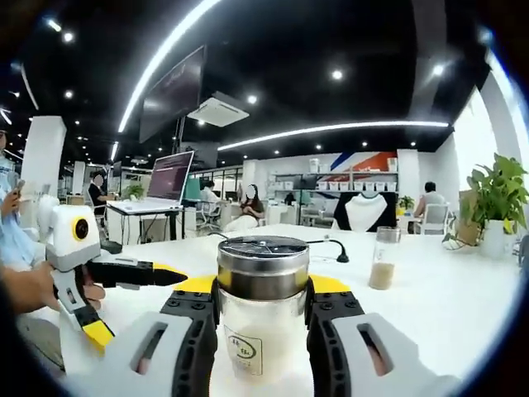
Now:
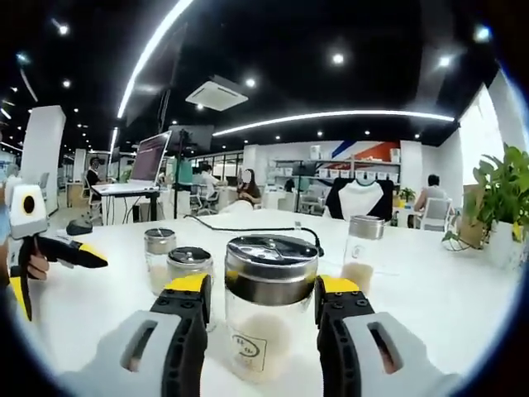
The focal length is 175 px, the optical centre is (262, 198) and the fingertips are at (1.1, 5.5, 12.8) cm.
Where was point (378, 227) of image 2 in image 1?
[400, 235]
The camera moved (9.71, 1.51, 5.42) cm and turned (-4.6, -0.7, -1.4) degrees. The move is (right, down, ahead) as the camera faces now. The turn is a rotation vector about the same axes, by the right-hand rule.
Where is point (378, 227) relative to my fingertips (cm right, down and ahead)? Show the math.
In image 1: (400, 235)
Lens distortion: too large to triangulate
Estimated depth ≈ 19.2 cm
Right of the camera ≈ 15.3 cm
Down from the camera ≈ 3.8 cm
Offset = (right, down, depth) − fingertips = (15.3, 3.8, 19.2) − (1.1, 5.5, 12.8) = (14.2, -1.7, 6.4) cm
Between the fingers? no
